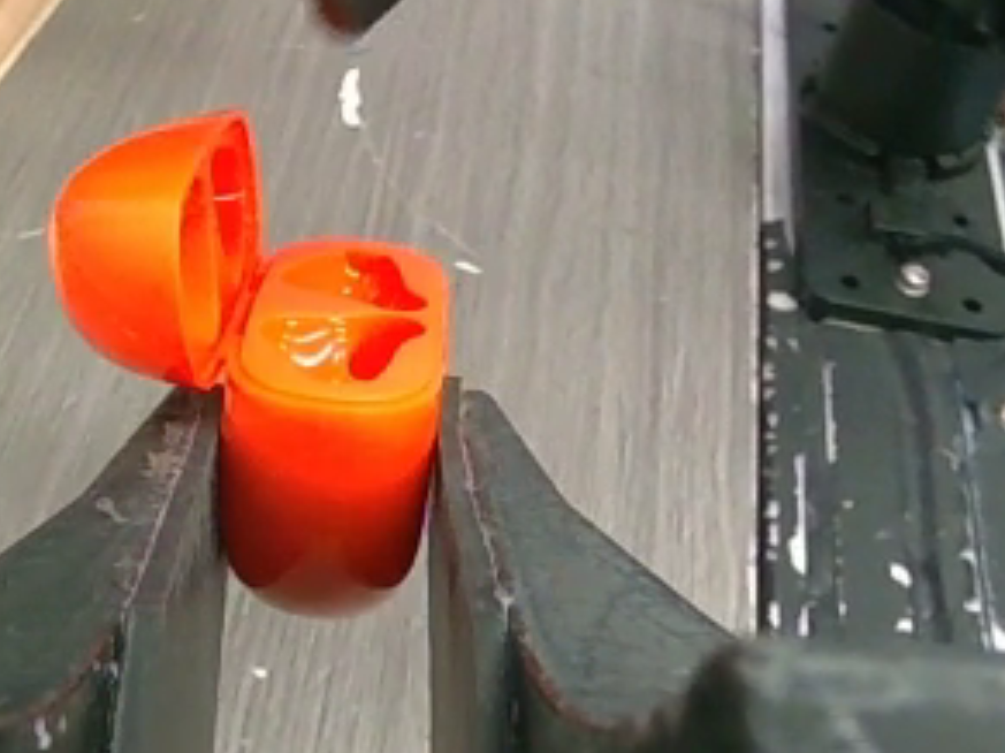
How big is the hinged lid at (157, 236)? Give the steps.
True span: about 2.4 cm
Edges: (157, 129), (157, 378)
Span in the image = 378 - 129 = 249 px
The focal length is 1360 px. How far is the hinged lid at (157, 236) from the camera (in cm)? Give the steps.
Distance from the camera = focal length * true span / span in the image = 1360 * 2.4 / 249 = 13.1 cm
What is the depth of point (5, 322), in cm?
42.0
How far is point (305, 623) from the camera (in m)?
0.36
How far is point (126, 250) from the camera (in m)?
0.12
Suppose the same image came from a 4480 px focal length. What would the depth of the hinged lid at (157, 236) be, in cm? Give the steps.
Distance from the camera = focal length * true span / span in the image = 4480 * 2.4 / 249 = 43.2 cm
